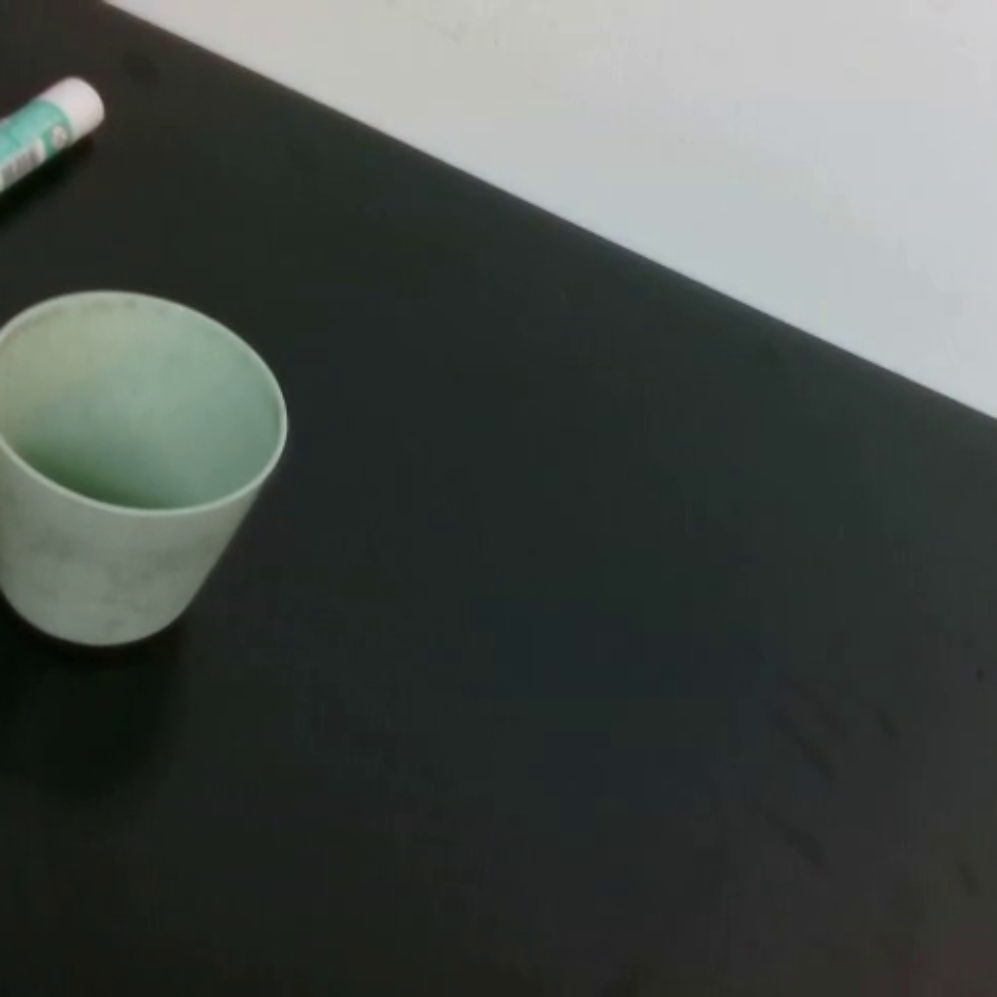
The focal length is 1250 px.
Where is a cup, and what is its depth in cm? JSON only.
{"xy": [131, 416], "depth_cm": 40.3}
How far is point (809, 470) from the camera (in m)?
0.619
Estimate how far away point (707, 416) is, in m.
0.609
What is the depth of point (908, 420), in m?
0.685
